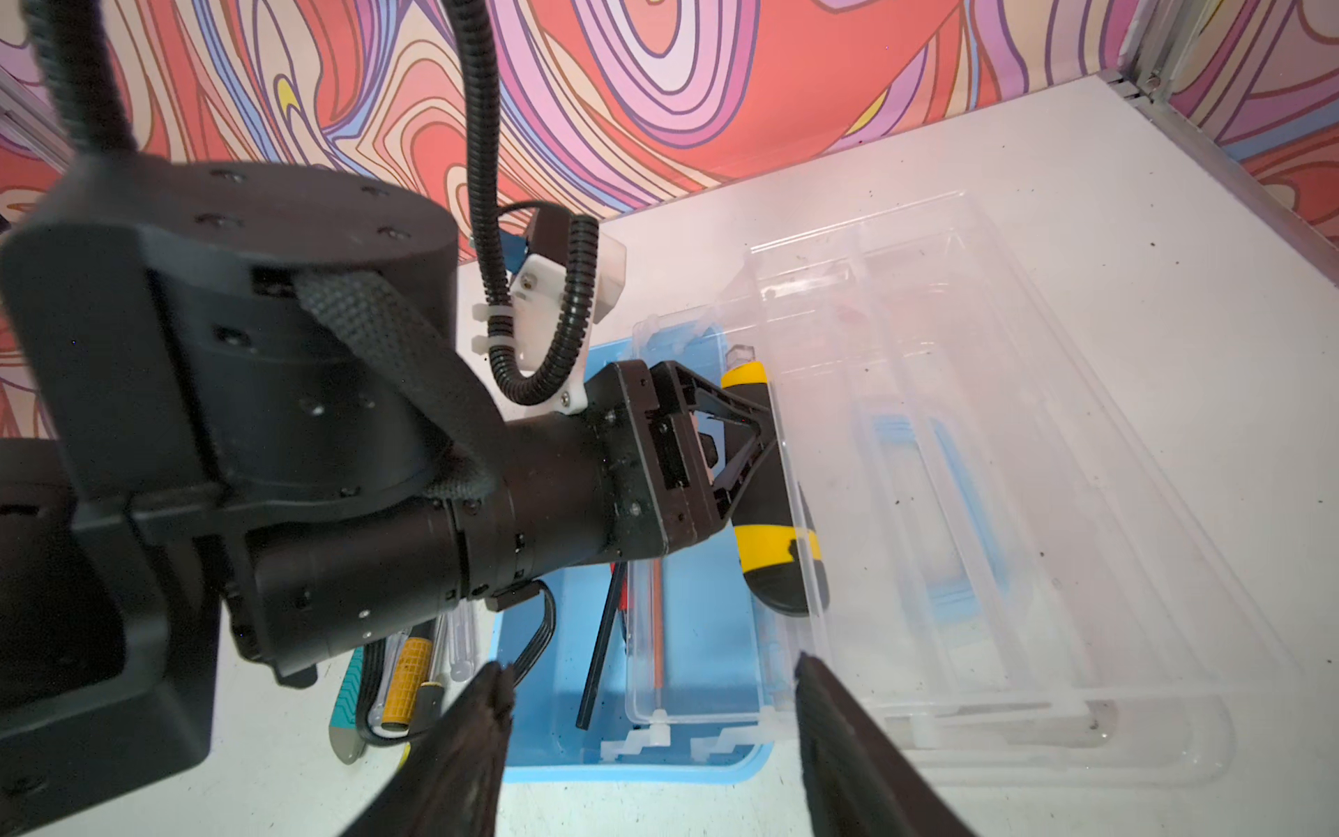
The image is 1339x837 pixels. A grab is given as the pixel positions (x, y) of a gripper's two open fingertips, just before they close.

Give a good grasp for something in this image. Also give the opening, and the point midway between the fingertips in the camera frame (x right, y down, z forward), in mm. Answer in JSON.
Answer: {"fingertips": [[1000, 663], [1038, 750]], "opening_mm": 35, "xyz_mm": [190, 136, 235]}

